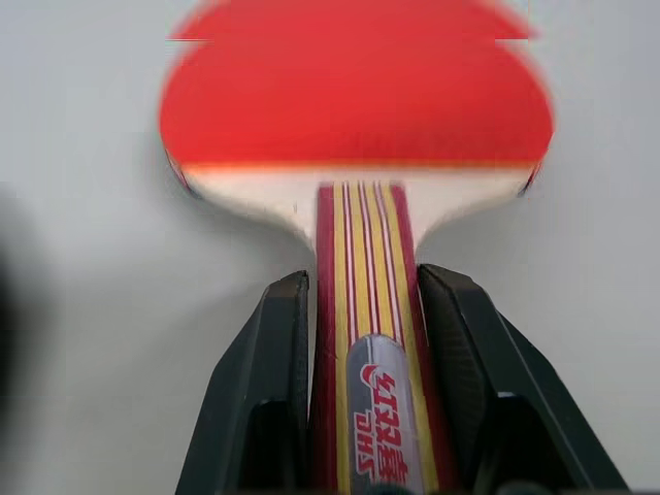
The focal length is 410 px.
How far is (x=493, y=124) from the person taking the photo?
0.403ft

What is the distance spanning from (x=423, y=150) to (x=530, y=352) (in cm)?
7.2

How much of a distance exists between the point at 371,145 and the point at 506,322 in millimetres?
67

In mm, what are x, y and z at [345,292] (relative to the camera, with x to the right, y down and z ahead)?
(5, 9, 86)

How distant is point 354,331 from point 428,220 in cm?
4.4

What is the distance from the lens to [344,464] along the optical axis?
0.06 meters

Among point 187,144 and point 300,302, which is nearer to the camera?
point 300,302

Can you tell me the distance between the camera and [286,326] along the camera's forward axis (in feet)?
0.22

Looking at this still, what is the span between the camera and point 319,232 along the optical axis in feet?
0.34

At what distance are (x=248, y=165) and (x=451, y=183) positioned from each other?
5.8cm

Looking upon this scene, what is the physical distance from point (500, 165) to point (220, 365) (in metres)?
0.10

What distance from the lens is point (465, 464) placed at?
64mm

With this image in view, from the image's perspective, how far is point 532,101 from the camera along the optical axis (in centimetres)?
12.8

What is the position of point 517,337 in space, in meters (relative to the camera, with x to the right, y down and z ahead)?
(0.032, 0.015, 0.066)

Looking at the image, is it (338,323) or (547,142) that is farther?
(547,142)

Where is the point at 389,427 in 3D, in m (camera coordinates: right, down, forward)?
(0.011, 0.029, 0.066)

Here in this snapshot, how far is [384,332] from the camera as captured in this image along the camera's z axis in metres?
0.08

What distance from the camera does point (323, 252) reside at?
9.7 cm

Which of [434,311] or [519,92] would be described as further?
[519,92]

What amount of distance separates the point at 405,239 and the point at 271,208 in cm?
3.8

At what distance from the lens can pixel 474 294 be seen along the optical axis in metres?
0.07
